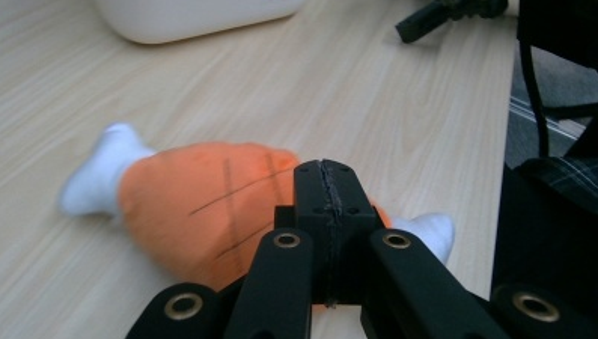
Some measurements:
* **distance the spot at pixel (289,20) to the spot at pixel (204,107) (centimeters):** 12.7
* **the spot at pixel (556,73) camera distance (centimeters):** 158.2
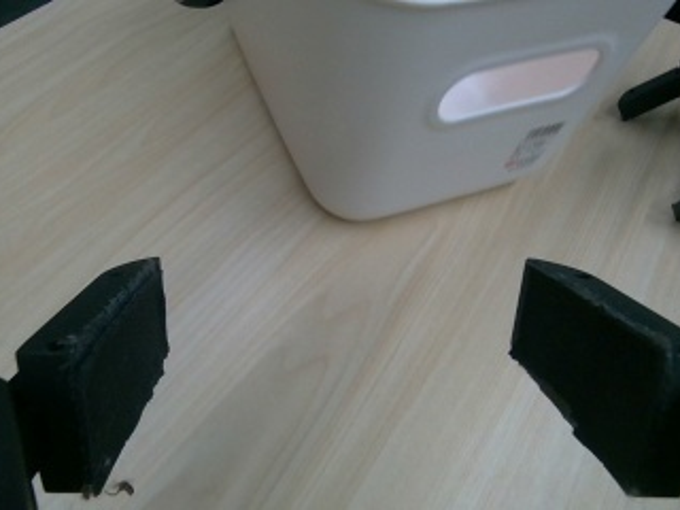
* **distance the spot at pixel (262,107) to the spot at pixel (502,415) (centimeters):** 25.0
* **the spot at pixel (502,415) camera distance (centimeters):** 24.2
